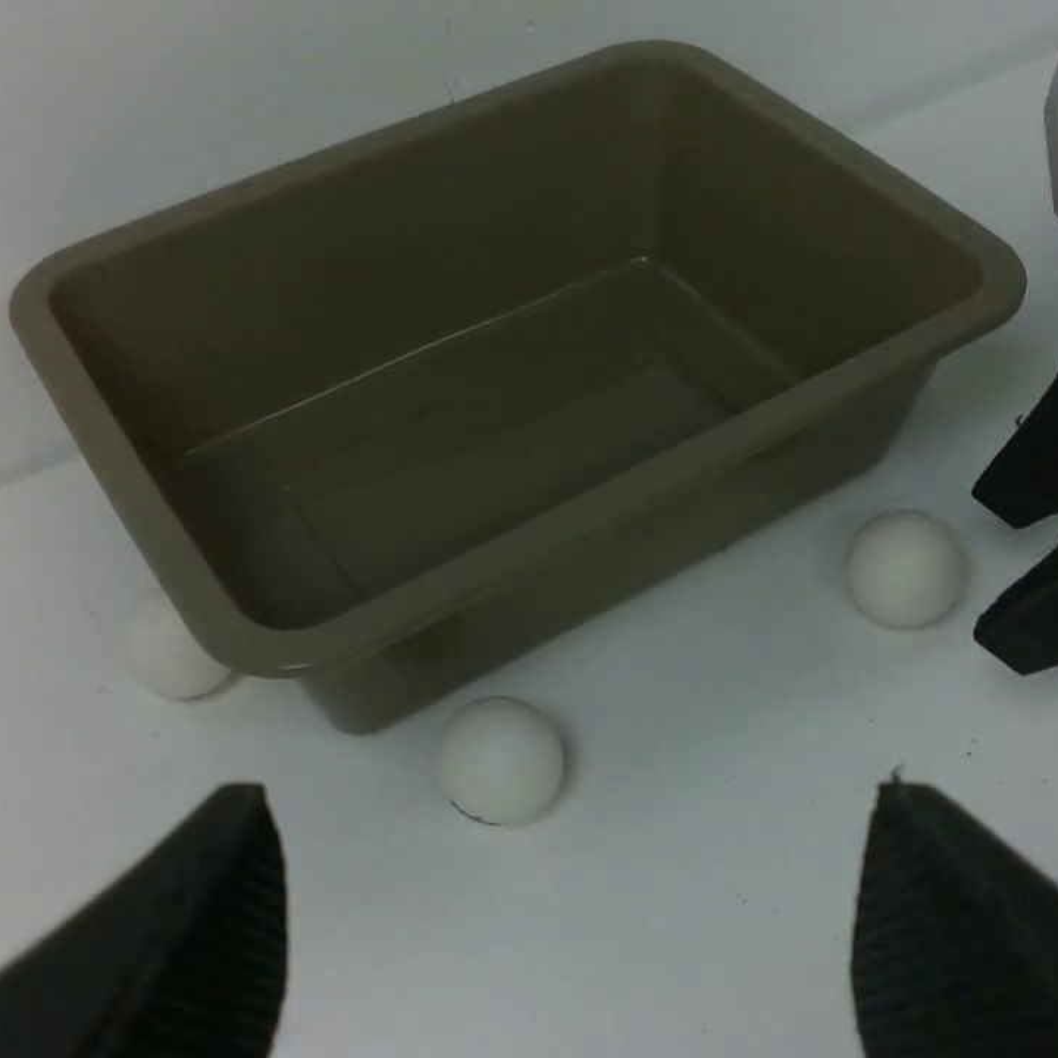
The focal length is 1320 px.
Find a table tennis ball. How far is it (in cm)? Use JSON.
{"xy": [500, 754], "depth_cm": 41.2}
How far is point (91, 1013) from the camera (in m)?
0.078
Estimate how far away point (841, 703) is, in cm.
46.1
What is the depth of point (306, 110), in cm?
51.7
